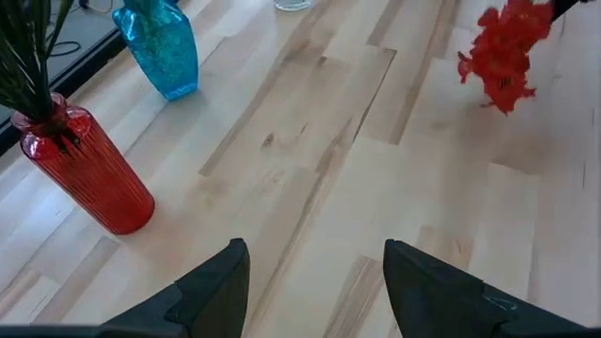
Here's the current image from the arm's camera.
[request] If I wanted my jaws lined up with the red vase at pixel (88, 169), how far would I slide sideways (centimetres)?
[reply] 15.5 cm left
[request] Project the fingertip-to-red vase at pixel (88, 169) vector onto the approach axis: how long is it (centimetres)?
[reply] 14.2 cm
